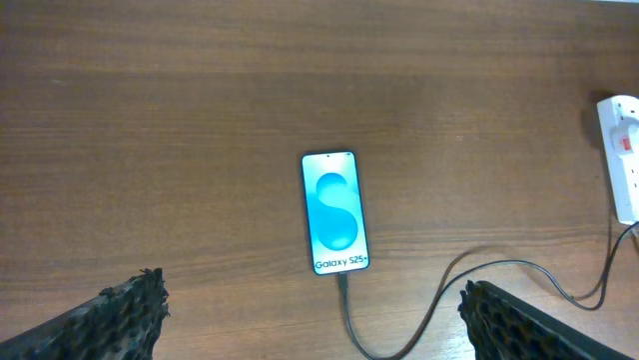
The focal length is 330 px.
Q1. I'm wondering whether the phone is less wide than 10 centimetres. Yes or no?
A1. Yes.

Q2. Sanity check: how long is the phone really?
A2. 15.7 centimetres.

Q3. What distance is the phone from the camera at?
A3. 42.7 centimetres.

